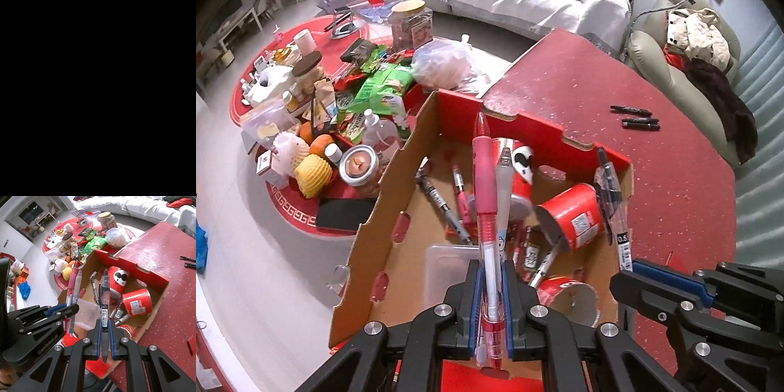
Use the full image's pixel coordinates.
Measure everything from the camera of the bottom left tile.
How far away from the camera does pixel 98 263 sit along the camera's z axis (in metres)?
0.33

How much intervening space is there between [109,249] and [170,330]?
1.772 ft

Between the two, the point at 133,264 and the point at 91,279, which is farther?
the point at 91,279

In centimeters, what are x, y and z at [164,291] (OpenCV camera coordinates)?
(16.9, -0.8, 19.4)

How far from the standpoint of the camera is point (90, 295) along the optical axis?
335mm

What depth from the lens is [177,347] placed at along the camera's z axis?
0.17 meters

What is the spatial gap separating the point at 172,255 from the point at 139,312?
0.918 ft

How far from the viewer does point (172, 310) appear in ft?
0.71

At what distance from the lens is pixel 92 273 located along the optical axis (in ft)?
1.13

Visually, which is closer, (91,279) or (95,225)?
(91,279)

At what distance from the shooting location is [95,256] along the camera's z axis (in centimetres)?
30.9

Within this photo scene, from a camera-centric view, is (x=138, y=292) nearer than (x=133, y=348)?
No

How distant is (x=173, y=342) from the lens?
0.18 meters

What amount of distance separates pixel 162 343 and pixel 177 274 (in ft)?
0.80

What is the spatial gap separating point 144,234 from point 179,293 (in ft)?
1.02

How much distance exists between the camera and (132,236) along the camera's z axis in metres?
0.50

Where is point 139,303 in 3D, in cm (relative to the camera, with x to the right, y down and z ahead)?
(9.7, 2.1, 20.3)
